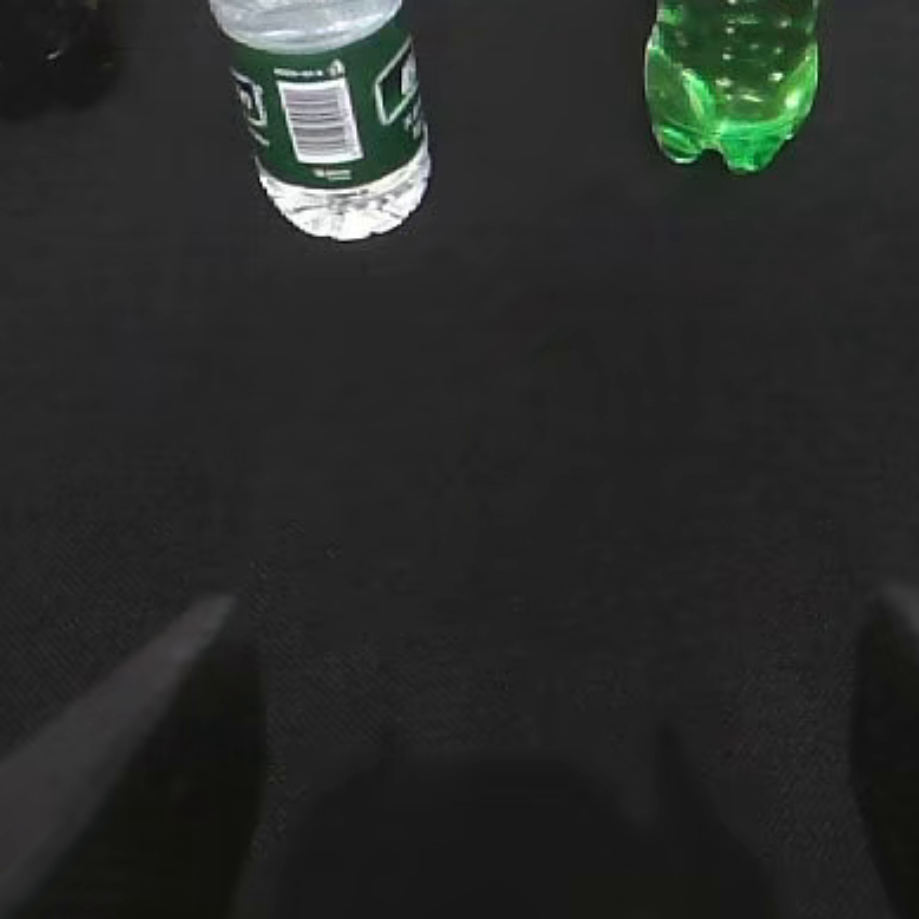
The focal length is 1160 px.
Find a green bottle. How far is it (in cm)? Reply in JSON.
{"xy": [740, 36], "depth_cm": 36.7}
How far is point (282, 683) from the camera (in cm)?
28.8
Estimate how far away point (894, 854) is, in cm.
11.0
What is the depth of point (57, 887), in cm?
7.4
